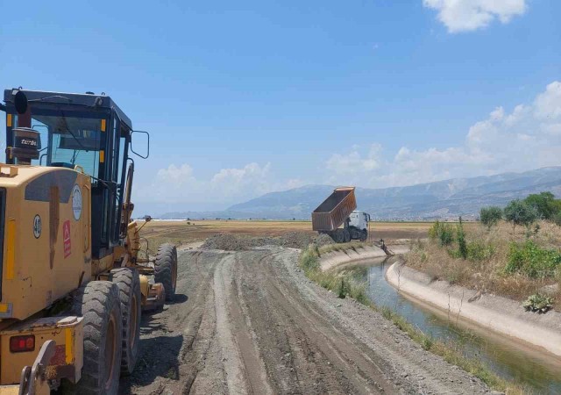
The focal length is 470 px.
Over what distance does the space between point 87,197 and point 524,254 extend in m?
18.5

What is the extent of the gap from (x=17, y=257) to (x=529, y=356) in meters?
14.6

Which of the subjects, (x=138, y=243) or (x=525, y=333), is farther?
(x=525, y=333)

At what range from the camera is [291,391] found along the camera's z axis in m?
7.52

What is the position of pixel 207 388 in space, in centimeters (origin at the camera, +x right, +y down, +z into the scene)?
(-117, 304, 749)

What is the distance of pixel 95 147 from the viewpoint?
772 centimetres

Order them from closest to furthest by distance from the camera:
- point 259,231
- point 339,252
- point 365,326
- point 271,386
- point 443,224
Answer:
1. point 271,386
2. point 365,326
3. point 443,224
4. point 339,252
5. point 259,231

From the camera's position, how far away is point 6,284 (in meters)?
4.40

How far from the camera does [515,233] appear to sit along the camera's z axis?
3569 cm

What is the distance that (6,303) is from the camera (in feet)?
14.5

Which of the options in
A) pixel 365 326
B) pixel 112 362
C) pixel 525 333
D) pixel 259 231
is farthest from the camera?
pixel 259 231

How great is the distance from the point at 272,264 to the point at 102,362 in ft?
69.5

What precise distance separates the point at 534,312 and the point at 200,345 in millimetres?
12368

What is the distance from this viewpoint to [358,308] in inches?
581

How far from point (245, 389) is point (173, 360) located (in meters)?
1.76

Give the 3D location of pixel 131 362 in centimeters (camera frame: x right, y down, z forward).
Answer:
(-236, 260, 740)

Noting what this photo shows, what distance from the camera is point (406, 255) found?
108 feet

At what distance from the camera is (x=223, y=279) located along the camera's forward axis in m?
19.8

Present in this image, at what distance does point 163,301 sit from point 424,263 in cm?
1907

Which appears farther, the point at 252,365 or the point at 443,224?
the point at 443,224

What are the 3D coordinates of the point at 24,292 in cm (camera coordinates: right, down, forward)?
(-251, 93, 460)

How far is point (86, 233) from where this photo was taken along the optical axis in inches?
263

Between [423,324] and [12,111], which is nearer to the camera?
[12,111]
